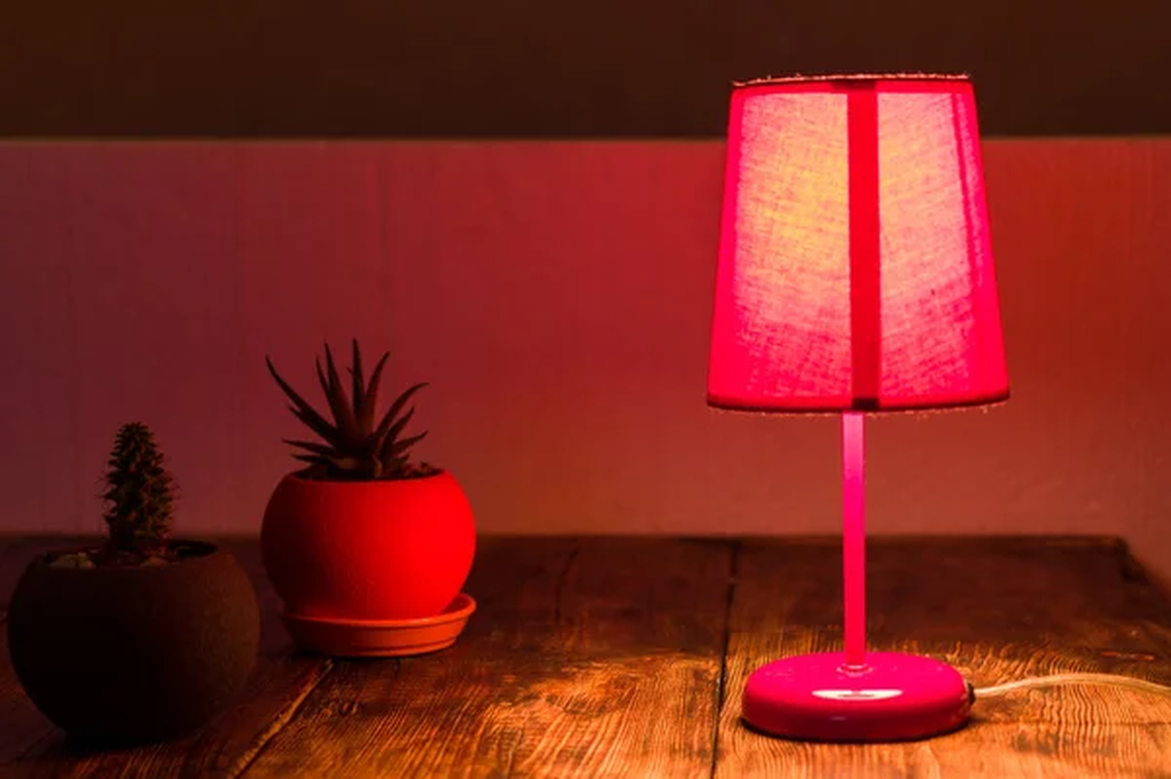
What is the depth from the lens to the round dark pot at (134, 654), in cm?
135.8
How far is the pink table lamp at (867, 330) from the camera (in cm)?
137.3
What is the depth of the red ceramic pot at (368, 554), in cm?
156.0
